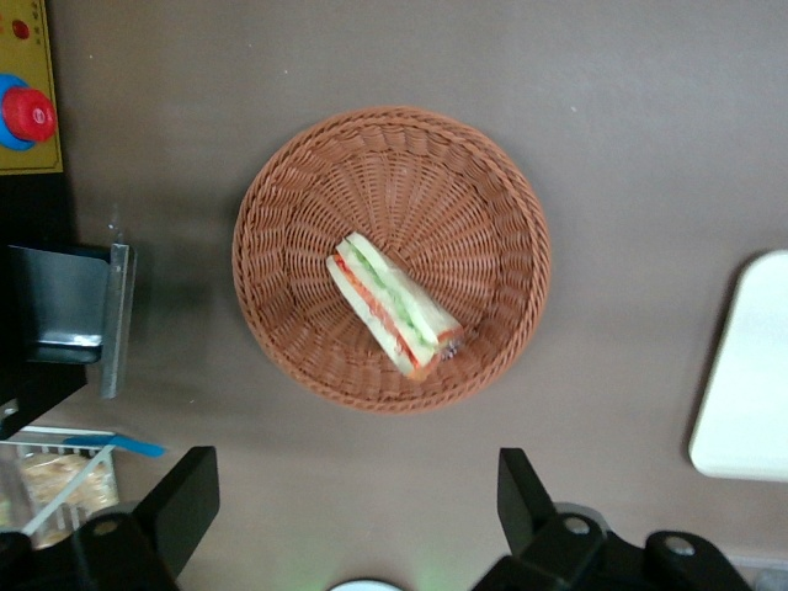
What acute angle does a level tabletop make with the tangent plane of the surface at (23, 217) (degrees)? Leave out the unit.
86

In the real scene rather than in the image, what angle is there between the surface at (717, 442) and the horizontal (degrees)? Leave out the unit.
3

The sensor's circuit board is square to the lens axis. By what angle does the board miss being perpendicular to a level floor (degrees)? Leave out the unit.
71

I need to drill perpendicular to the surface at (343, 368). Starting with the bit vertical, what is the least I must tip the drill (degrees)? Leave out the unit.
56

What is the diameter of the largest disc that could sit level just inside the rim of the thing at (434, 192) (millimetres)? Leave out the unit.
273

